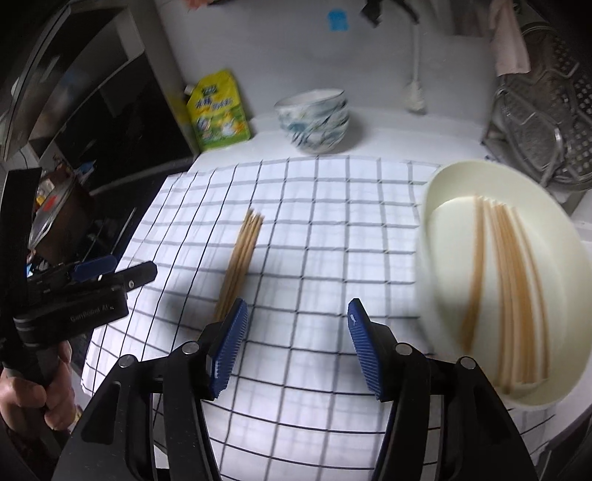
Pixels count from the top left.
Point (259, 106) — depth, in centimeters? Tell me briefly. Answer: Along the camera's viewing axis, point (259, 106) is 41.5 centimeters out.
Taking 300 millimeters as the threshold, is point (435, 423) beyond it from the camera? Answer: nope
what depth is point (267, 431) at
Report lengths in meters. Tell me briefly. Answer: In camera coordinates, point (267, 431) has a depth of 0.165 meters.
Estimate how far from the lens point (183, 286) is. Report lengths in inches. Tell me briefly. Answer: The distance from the camera to point (183, 286) is 10.7 inches.
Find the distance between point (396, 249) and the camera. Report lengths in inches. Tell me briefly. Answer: The distance between the lens and point (396, 249) is 9.9 inches.
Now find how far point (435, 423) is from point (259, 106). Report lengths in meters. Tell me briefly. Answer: The Euclidean distance from point (259, 106) to point (435, 423) measures 0.592 meters.
